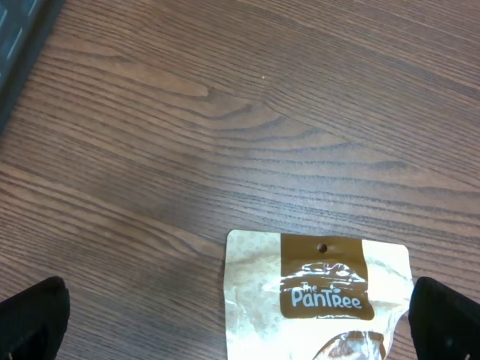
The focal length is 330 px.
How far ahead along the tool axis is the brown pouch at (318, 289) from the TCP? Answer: Roughly 11.4 cm
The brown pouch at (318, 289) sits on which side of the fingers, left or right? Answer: Right
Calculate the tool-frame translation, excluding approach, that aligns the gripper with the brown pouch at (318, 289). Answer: 6.5 cm right; 11.0 cm down
